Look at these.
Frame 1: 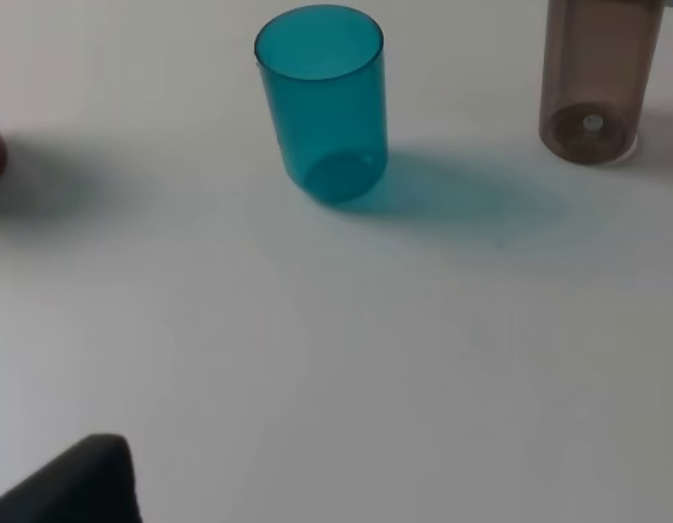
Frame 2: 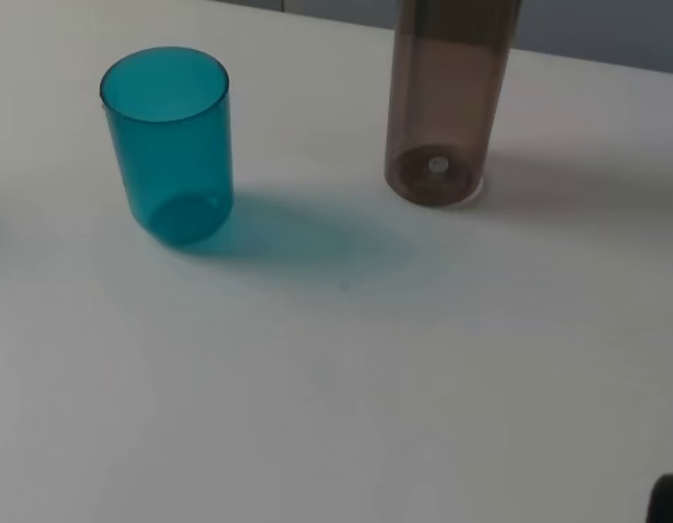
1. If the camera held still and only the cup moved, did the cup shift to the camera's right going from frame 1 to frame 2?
No
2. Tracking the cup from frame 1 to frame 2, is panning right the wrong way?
Yes
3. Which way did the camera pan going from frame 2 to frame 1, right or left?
Left
